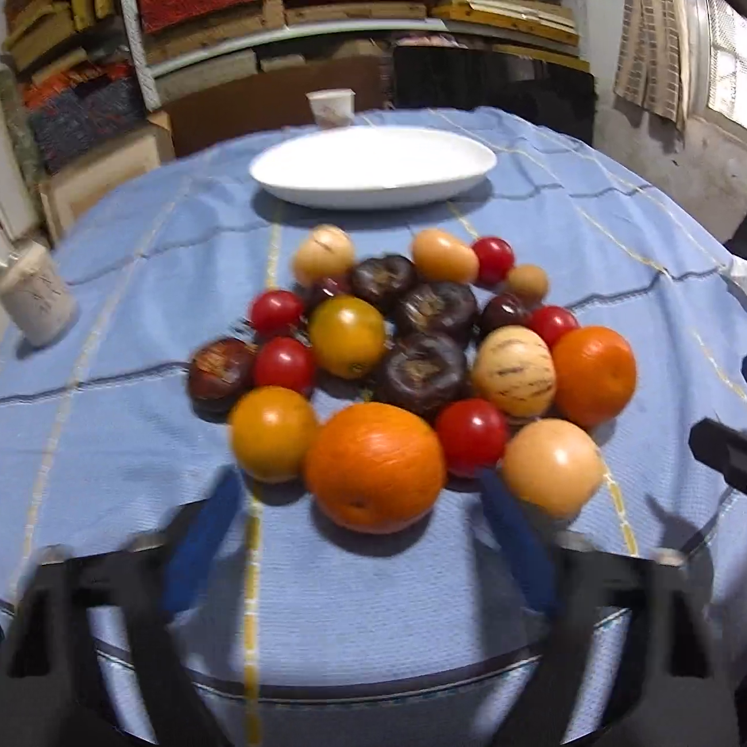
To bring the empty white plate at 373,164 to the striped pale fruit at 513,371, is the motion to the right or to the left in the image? Right.
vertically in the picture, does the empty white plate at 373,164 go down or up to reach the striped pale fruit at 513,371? Down.
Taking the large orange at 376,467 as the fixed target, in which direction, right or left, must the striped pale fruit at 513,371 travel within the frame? Left.
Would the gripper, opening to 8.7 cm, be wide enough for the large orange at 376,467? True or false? True.
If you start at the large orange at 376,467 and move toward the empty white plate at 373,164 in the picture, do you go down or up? Up.
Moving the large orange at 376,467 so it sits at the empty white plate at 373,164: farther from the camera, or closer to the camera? Farther.
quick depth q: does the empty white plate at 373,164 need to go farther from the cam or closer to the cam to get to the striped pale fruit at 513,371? Closer.
